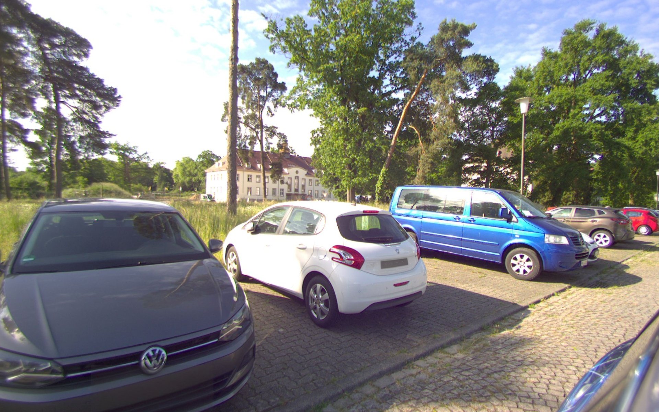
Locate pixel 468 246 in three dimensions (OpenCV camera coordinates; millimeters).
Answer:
(3443, 1020, 8171)

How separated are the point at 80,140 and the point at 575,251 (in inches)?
1763

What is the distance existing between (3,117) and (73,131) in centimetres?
636

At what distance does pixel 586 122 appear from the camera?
43.6m

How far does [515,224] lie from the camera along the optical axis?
24.2 feet

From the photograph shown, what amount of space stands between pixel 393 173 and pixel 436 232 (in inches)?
1228

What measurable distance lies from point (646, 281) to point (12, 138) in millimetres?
56986

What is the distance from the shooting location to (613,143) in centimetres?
4318

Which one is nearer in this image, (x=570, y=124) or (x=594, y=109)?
(x=570, y=124)

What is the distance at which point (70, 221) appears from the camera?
11.5 feet

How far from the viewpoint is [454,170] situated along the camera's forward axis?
167 feet

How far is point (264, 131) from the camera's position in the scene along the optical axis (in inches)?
2067

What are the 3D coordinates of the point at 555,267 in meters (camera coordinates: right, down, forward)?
(4.64, 1.27, 6.86)

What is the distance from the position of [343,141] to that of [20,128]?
1469 inches

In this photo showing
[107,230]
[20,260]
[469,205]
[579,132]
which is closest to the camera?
[20,260]

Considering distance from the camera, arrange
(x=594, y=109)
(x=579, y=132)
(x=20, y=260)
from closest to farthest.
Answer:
(x=20, y=260) → (x=579, y=132) → (x=594, y=109)

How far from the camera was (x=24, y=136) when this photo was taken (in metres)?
40.0

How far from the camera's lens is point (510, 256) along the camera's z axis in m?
7.69

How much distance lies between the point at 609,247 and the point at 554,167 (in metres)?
42.4

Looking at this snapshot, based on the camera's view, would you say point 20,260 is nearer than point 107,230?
Yes

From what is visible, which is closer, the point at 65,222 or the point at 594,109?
the point at 65,222

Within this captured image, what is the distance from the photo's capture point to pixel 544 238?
22.9ft

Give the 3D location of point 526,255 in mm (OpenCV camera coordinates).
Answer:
(4295, 1102, 7258)
